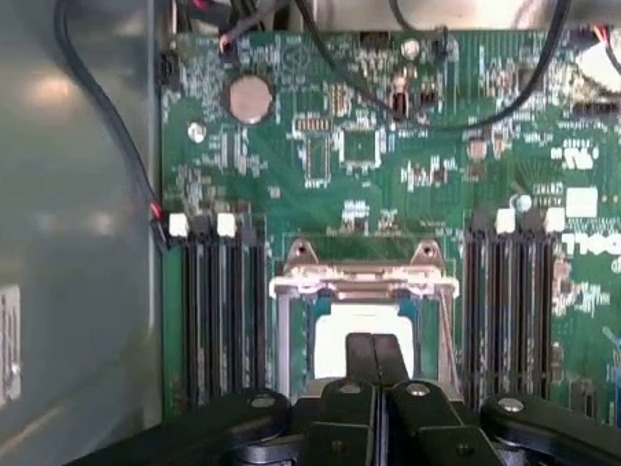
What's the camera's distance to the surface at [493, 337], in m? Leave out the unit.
0.238
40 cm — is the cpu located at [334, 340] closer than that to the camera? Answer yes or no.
Yes.
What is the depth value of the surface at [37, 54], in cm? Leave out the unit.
15.4
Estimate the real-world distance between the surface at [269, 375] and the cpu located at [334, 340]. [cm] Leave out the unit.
3.6
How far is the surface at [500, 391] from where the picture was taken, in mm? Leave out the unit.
241
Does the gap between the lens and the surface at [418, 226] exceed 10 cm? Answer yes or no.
Yes.
